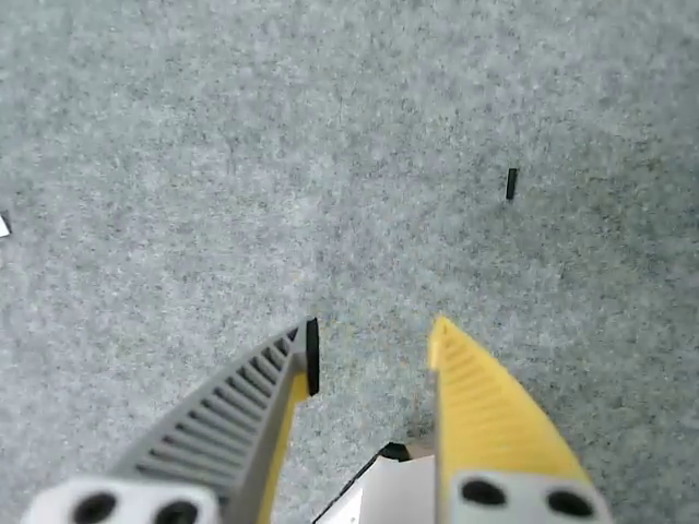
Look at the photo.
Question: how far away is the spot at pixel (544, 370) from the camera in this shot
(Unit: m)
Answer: 0.220 metres

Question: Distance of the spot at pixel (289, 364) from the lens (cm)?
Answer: 11.3 centimetres

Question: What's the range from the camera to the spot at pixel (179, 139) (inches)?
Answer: 8.7 inches

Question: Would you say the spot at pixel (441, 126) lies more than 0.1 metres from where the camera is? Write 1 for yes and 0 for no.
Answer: 1

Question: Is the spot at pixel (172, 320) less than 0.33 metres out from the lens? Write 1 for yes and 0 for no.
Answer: 1

